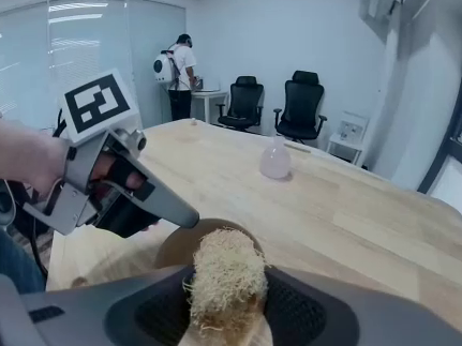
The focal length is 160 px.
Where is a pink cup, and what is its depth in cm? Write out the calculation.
Location: (274, 163)
Endpoints: (273, 176), (278, 136)
Span in the image = √((278 − 273)² + (176 − 136)²) = 40 px
Actual span ≈ 9.7 cm
Distance from the camera = focal length × actual span / span in the image = 160 × 9.7 / 40 = 38.8 cm
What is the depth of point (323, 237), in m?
0.240
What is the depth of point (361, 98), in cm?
154.5
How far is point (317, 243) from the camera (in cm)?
23.1
